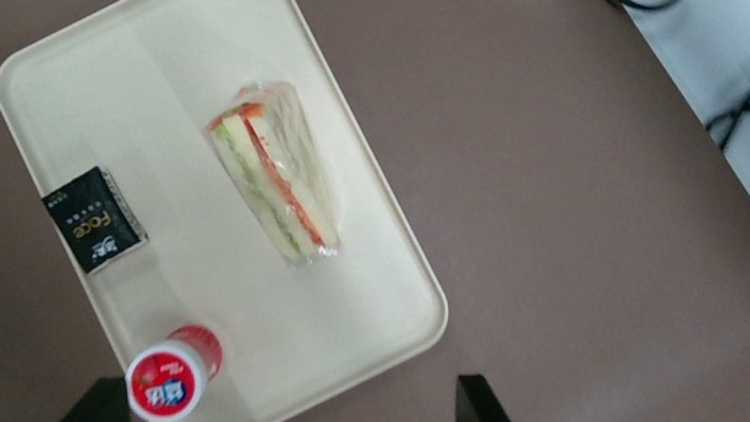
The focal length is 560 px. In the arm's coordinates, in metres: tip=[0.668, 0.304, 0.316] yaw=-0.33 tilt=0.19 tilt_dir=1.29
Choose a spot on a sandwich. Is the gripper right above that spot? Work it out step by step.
Sandwich: pixel (275, 179)
Going straight down, the gripper lands at: (328, 274)
Offset right in the image ≈ -0.033 m
Offset up in the image ≈ 0.074 m
Image right, in the arm's axes = (cos(yaw), sin(yaw)) = (cos(-0.33), sin(-0.33)) = (0.946, -0.324)
Image up, in the arm's axes = (-sin(yaw), cos(yaw)) = (0.324, 0.946)
Move = offset right × image right + offset up × image up = -0.033 × (0.946, -0.324) + 0.074 × (0.324, 0.946) = (-0.007, 0.081) m
Goal = tip + move = (0.668, 0.304) + (-0.007, 0.081) = (0.661, 0.385) m
Distance to move = √((-0.007)² + 0.081²) = 0.081 m
Lined up (within 0.02 m)? 0.081 ≥ 0.02, so no
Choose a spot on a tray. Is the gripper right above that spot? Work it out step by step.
Tray: pixel (132, 83)
Going straight down, the gripper lands at: (328, 274)
Offset right in the image ≈ -0.166 m
Offset up in the image ≈ 0.167 m
Image right, in the arm's axes = (cos(yaw), sin(yaw)) = (cos(-0.33), sin(-0.33)) = (0.946, -0.324)
Image up, in the arm's axes = (-sin(yaw), cos(yaw)) = (0.324, 0.946)
Move = offset right × image right + offset up × image up = -0.166 × (0.946, -0.324) + 0.167 × (0.324, 0.946) = (-0.103, 0.212) m
Goal = tip + move = (0.668, 0.304) + (-0.103, 0.212) = (0.565, 0.516) m
Distance to move = √((-0.103)² + 0.212²) = 0.236 m
Lined up (within 0.02 m)? 0.236 ≥ 0.02, so no
